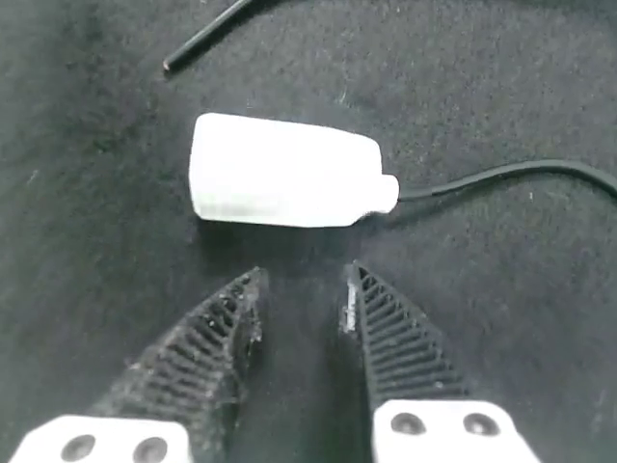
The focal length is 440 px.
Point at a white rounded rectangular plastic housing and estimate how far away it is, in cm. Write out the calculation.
Location: (283, 173)
Endpoints: (189, 163), (398, 188)
Apparent span = sqrt((398 - 189)^2 + (188 - 163)^2) = 210 px
Real span ≈ 5.7 cm
Distance = focal length * real span / apparent span = 440 * 5.7 / 210 = 11.9 cm
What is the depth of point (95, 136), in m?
0.13
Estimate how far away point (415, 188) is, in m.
0.14
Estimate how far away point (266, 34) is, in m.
0.14
